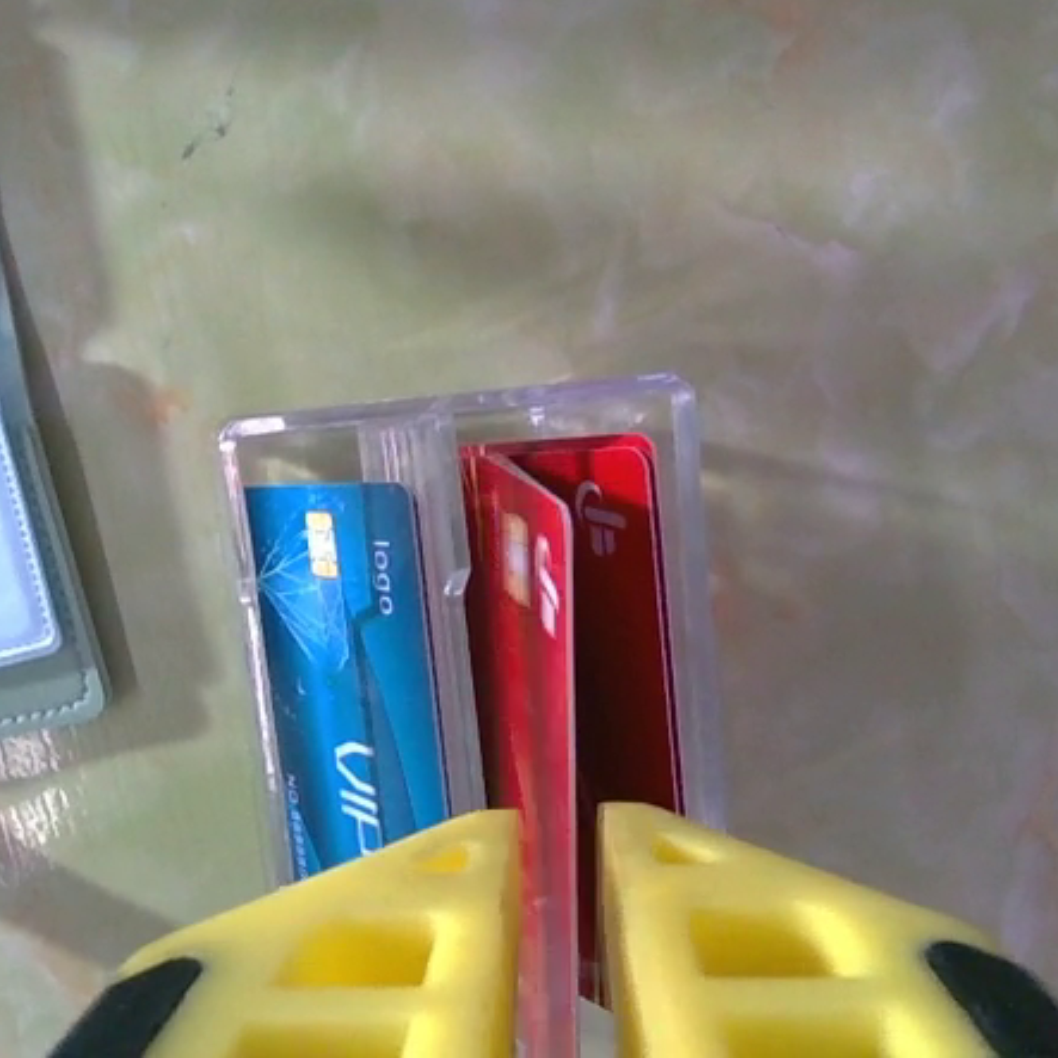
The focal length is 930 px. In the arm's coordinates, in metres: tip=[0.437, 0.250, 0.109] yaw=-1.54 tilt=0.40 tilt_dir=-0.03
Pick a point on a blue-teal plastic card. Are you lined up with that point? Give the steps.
Blue-teal plastic card: at (342, 655)
Spot straight below the gripper: (553, 751)
Gap right in the picture: about -0.033 m
Gap up in the picture: about 0.007 m
Picture right, in the arm's axes = (cos(yaw), sin(yaw)) = (cos(-1.54), sin(-1.54)) = (0.031, -1.000)
Picture up, in the arm's axes = (-sin(yaw), cos(yaw)) = (1.000, 0.031)
Move = gap right * picture right + gap up * picture up = -0.033 * (0.031, -1.000) + 0.007 * (1.000, 0.031) = (0.006, 0.033) m
Target = tip + move = (0.437, 0.250) + (0.006, 0.033) = (0.443, 0.283) m
Length of the move = sqrt(0.006^2 + 0.033^2) = 0.034 m
Lined up (within 0.02 m)? 0.034 >= 0.02, so no
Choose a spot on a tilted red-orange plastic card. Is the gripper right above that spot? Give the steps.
Tilted red-orange plastic card: at (526, 605)
Spot straight below the gripper: (553, 751)
Gap right in the picture: about -0.002 m
Gap up in the picture: about 0.019 m
Picture right, in the arm's axes = (cos(yaw), sin(yaw)) = (cos(-1.54), sin(-1.54)) = (0.031, -1.000)
Picture up, in the arm's axes = (-sin(yaw), cos(yaw)) = (1.000, 0.031)
Move = gap right * picture right + gap up * picture up = -0.002 * (0.031, -1.000) + 0.019 * (1.000, 0.031) = (0.019, 0.003) m
Target = tip + move = (0.437, 0.250) + (0.019, 0.003) = (0.456, 0.253) m
Length of the move = sqrt(0.019^2 + 0.003^2) = 0.019 m
Lined up (within 0.02 m)? 0.019 < 0.02, so yes
